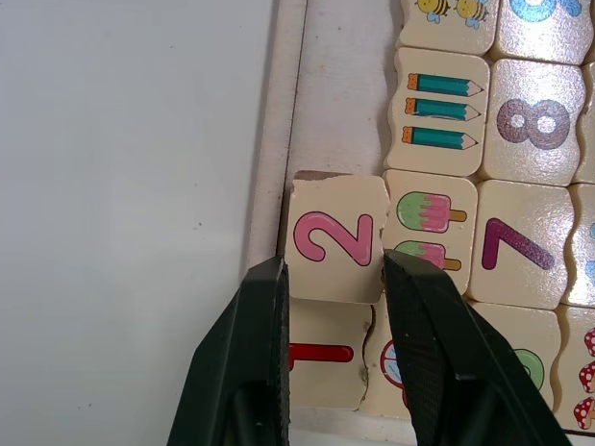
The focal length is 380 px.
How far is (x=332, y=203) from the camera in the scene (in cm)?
9.8

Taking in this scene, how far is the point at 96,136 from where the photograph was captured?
11.1cm

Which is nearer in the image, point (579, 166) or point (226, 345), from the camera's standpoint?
point (226, 345)

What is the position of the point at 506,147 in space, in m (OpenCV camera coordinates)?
(0.060, -0.022, 0.108)

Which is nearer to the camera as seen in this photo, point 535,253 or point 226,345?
point 226,345

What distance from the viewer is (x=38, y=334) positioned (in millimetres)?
110

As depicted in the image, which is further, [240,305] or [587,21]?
[587,21]

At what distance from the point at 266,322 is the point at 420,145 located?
6.9cm

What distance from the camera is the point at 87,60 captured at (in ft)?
0.367

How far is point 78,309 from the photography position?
0.110 meters

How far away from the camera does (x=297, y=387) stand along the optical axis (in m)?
0.107

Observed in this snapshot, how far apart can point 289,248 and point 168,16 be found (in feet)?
0.256

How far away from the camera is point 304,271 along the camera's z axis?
97mm

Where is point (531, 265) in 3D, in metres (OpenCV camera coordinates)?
(0.067, 0.012, 0.107)

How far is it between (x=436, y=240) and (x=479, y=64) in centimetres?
5.2

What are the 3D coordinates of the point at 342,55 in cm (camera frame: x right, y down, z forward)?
(1.3, -4.9, 11.1)

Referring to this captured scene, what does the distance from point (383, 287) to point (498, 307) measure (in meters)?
0.037

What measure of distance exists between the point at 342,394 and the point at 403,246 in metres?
0.045

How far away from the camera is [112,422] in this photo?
0.361 feet

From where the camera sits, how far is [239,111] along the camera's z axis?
0.366ft

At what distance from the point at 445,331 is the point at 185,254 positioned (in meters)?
0.075
